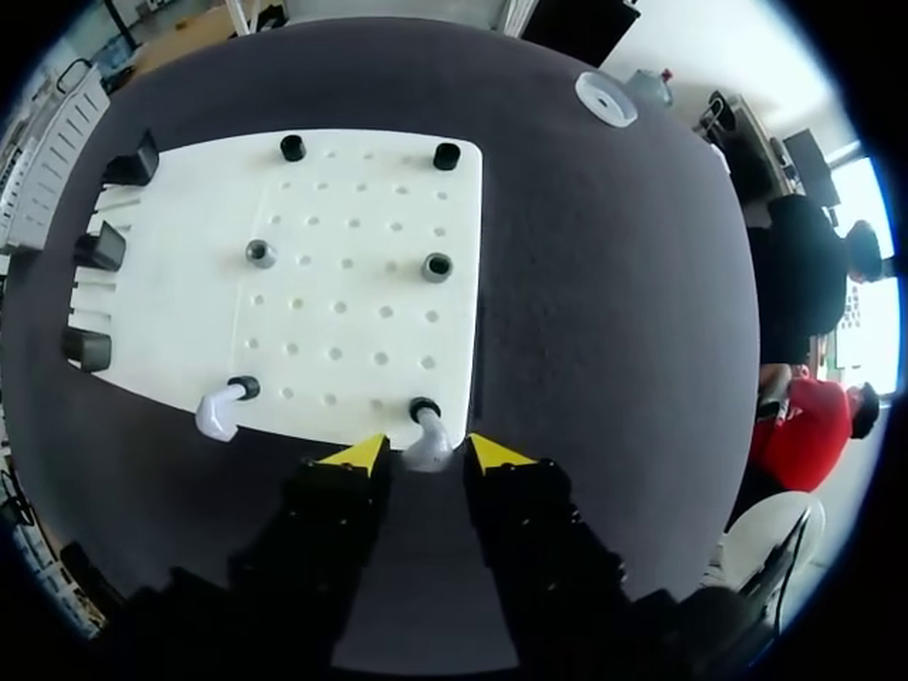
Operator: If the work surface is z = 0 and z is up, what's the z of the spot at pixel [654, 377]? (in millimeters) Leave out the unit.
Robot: 0
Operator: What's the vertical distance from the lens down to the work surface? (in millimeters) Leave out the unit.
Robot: 136
